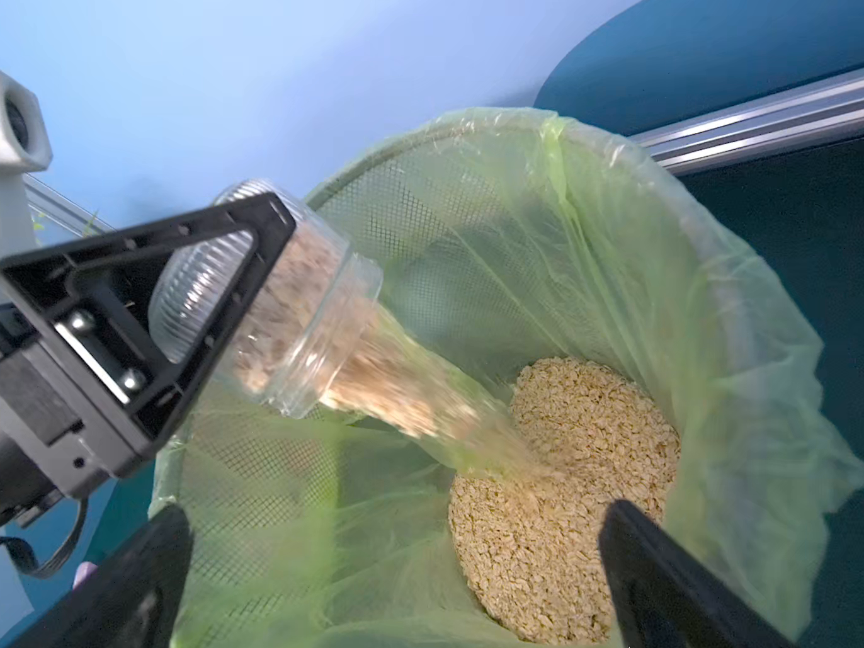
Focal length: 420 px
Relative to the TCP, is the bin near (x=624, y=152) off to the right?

Yes.

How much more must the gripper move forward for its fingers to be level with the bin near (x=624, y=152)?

About 10.5 centimetres.

